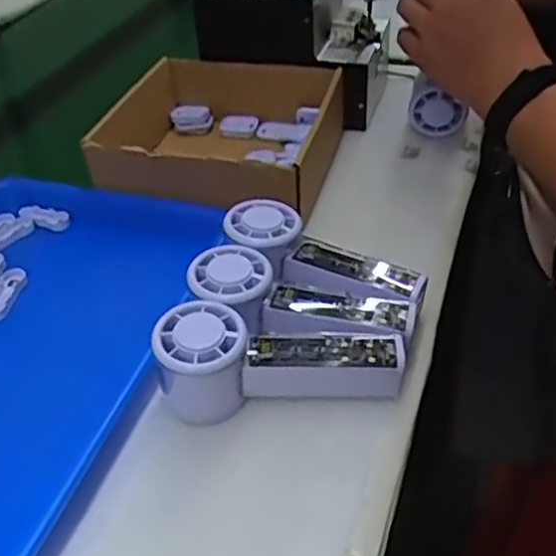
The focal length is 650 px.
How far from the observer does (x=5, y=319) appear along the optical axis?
1.635 ft

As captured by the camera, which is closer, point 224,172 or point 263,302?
point 263,302

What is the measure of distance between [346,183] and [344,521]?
35.0 cm

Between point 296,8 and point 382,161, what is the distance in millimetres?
175

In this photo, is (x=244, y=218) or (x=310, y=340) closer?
(x=310, y=340)

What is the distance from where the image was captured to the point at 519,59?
58.9 centimetres

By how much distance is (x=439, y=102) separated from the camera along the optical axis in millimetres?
657

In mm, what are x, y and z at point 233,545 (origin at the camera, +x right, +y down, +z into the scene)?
(-25, 147, 364)

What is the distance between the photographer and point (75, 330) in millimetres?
487

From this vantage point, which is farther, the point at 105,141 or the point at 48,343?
the point at 105,141

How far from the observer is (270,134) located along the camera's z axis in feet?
2.32

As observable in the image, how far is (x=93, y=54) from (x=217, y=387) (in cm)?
78.9

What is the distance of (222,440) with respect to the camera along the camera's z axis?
412 millimetres

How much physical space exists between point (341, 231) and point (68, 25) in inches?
27.12

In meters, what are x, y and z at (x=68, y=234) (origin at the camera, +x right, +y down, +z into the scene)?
(-0.187, -0.039, 0.581)

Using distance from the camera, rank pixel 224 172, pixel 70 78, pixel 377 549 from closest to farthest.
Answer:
pixel 377 549, pixel 224 172, pixel 70 78

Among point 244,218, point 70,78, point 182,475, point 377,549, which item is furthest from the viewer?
point 70,78

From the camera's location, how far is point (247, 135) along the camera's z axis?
71.3 cm

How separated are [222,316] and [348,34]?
417mm

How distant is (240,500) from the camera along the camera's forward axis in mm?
385

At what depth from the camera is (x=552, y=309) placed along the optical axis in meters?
0.62

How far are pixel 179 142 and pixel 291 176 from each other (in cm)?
21.5

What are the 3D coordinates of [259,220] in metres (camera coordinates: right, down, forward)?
(-0.014, -0.043, 0.488)
